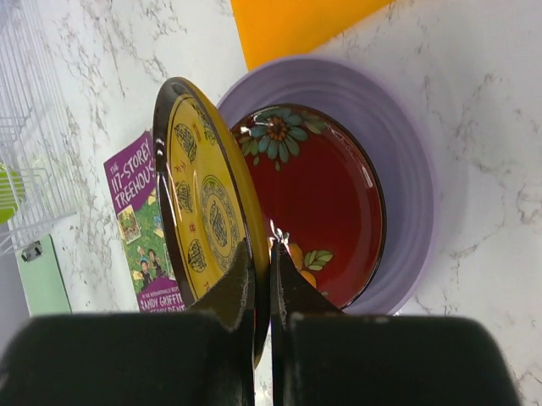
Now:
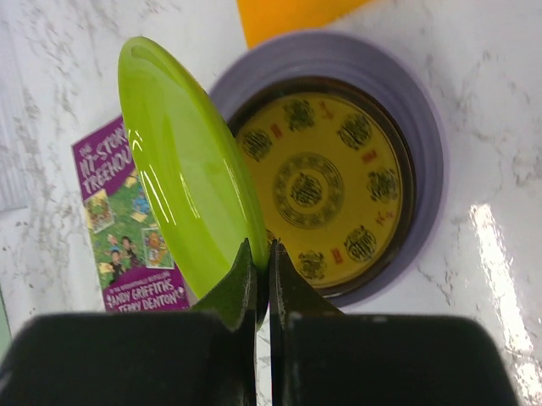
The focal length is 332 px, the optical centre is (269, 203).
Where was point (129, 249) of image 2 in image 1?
[154, 261]
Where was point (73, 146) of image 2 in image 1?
[105, 164]
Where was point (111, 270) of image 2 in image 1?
[141, 277]
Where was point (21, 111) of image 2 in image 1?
[66, 127]
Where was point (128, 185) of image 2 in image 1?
[149, 203]
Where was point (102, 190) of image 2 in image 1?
[130, 206]
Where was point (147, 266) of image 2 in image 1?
[170, 277]
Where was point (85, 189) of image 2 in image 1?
[116, 204]
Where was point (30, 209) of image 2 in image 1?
[79, 215]
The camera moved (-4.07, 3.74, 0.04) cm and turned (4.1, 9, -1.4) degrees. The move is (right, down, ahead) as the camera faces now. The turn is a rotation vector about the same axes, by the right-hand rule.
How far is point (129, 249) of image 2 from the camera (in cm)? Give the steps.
Same point in image 1: (154, 261)
Lens distortion: small
With the camera's turn undone = (154, 261) rotated by (-4.1, -9, 1.4) degrees = (87, 287)
Shift in x = 87 - 129 = -42 px
Pixels from centre = 87 - 269 = -182 px
Depth = (focal length * move right - pixels from centre * move ahead) / shift = (332 * (-4.07) - (-182) * 0.04) / (-42) = (-1351.24 - (-7.28)) / (-42) = -1343.96 / (-42) = 32.0 cm
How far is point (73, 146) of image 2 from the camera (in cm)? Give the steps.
Same point in image 1: (105, 164)
Lens distortion: small
With the camera's turn undone = (105, 164) rotated by (-4.1, -9, 1.4) degrees = (36, 180)
Shift in x = 36 - 73 = -37 px
Pixels from centre = 36 - 269 = -233 px
Depth = (focal length * move right - pixels from centre * move ahead) / shift = (332 * (-4.07) - (-233) * 0.04) / (-37) = (-1351.24 - (-9.32)) / (-37) = -1341.92 / (-37) = 36.3 cm
